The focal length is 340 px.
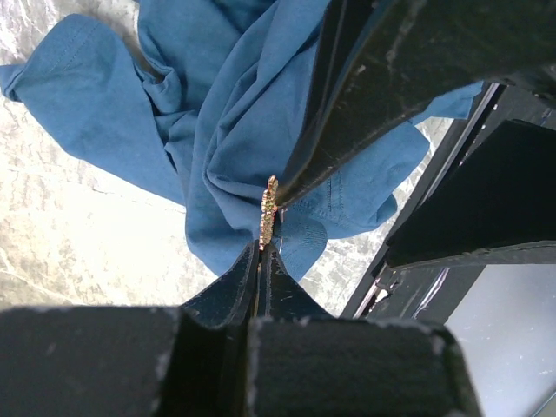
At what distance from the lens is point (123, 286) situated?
35.4cm

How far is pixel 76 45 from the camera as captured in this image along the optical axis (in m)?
0.229

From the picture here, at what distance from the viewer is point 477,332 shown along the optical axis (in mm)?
481

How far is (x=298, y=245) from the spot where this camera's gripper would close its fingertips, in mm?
21

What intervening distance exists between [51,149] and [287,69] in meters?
0.217

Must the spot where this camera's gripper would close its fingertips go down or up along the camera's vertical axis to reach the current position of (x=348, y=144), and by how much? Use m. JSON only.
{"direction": "up", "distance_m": 0.035}

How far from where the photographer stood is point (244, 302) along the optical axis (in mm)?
82

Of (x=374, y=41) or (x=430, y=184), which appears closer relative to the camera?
(x=374, y=41)

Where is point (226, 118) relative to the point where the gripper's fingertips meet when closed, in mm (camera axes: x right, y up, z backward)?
(-26, 75, -62)

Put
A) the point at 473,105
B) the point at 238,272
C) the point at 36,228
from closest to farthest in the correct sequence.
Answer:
1. the point at 238,272
2. the point at 36,228
3. the point at 473,105

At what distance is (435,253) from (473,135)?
10.95 inches

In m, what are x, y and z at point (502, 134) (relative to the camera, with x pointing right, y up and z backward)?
(0.086, 0.029, -0.129)

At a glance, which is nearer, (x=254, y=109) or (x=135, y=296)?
(x=254, y=109)

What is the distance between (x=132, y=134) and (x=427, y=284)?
37.3 centimetres

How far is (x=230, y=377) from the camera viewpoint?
0.189 ft

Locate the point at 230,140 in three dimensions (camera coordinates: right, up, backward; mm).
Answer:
(-29, 44, -211)

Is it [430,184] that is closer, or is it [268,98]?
[268,98]

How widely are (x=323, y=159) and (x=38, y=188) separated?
29.9 cm

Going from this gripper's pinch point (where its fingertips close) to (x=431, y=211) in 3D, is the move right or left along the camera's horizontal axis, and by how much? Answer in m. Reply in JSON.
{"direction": "right", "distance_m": 0.071}

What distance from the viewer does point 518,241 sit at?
0.101 m

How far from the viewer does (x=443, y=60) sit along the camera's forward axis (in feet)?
0.172

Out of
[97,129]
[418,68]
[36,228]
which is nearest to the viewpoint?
[418,68]

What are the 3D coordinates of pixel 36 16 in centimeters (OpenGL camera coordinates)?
(-17.4, 14.0, -24.4)

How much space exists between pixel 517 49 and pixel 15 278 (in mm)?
415

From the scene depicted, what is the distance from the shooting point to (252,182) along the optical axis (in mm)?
210

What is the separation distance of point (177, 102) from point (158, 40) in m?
0.048

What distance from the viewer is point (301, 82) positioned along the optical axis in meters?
0.197
